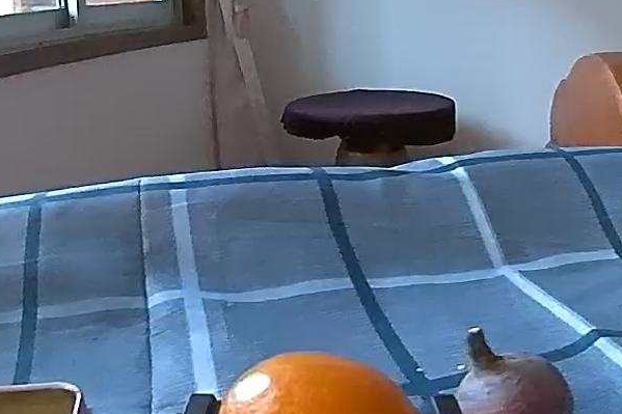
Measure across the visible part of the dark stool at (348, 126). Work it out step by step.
True span ~ 59.9 cm
Opposite edges: (281, 125), (456, 130)
Apparent span = sqrt((456 - 281)**2 + (130 - 125)**2) = 175 px
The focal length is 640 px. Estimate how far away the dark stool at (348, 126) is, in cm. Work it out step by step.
Distance from the camera = focal length * true span / apparent span = 640 * 59.9 / 175 = 219.1 cm
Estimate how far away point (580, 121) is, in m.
1.60
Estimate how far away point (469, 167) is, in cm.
46.8
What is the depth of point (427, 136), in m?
2.14
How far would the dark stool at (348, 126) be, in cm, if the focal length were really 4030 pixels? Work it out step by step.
Distance from the camera = focal length * true span / apparent span = 4030 * 59.9 / 175 = 1379.4 cm
